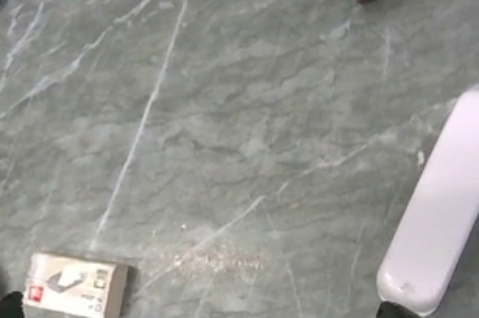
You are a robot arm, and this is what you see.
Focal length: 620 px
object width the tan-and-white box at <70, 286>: 0.031 metres.
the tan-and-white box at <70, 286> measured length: 0.056 metres.
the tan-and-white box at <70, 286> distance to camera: 0.338 metres.
